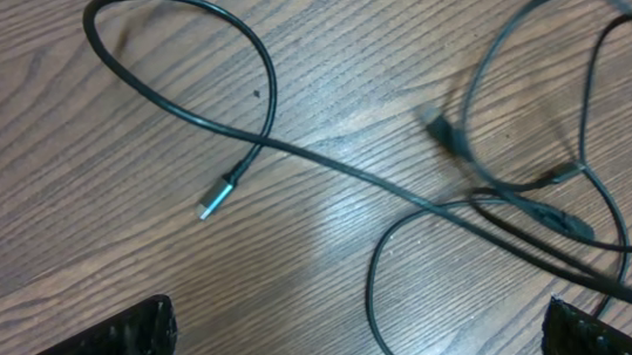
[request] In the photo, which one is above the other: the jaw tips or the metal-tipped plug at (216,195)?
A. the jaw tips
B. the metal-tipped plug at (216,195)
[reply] B
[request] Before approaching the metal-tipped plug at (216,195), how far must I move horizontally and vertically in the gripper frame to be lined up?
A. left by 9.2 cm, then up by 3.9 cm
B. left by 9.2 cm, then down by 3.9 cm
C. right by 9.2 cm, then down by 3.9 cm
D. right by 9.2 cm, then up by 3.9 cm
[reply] B
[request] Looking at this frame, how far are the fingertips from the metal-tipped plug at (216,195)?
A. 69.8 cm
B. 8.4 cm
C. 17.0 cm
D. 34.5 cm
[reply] C
